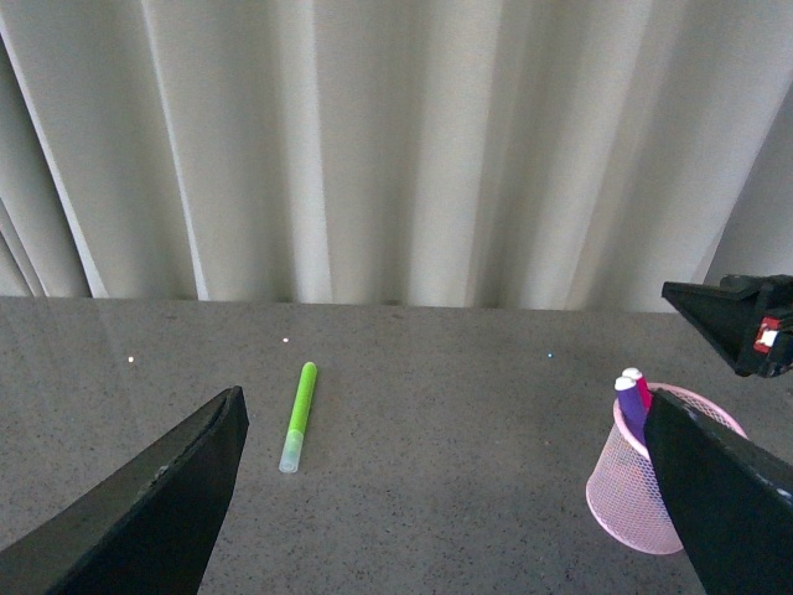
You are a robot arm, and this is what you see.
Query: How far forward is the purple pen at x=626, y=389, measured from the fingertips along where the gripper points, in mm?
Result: Looks like 196 mm.
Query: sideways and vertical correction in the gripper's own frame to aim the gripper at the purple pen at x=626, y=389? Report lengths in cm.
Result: It's 15.5 cm to the right and 16.0 cm down.
